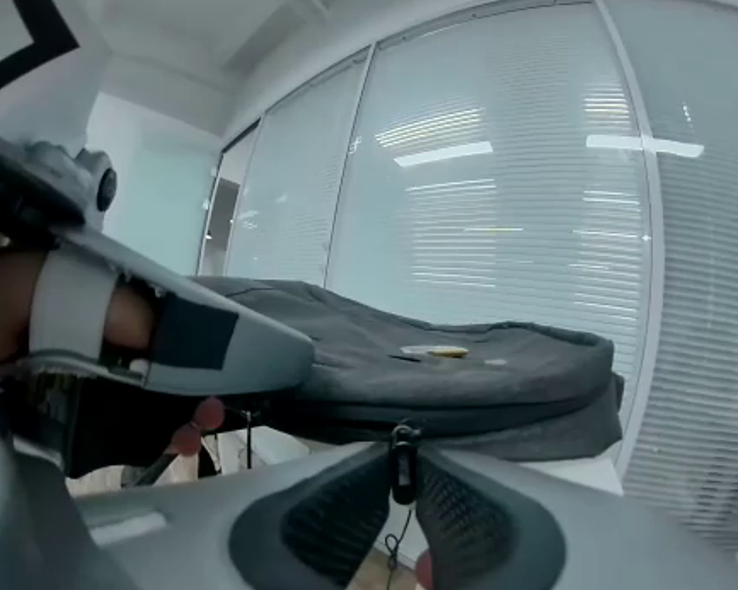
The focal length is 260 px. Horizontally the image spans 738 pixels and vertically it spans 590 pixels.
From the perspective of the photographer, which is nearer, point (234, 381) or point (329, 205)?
point (234, 381)

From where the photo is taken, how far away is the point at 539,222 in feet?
2.009

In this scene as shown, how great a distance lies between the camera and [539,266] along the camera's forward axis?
602 millimetres

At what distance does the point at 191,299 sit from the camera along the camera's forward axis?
0.220ft

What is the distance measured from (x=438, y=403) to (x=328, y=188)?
1.243m

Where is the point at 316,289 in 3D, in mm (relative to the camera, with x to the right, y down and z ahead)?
(-92, -11, 448)

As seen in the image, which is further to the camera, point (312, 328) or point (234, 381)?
point (312, 328)

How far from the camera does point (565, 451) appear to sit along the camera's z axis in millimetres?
101

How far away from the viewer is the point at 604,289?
0.487m

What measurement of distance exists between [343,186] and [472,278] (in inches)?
29.03

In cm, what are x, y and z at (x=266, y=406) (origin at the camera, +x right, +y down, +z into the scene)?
(-4.8, 5.0, 10.9)

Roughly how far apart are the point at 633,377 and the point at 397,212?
0.894 meters

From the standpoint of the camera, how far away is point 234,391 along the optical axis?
0.081 m

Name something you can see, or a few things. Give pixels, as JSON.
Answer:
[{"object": "backpack", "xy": [438, 377]}]

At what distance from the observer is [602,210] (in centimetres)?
50.2

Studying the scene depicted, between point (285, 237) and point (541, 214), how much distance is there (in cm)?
120.4

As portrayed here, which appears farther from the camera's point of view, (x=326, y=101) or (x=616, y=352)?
(x=326, y=101)

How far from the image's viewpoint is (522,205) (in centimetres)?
64.8
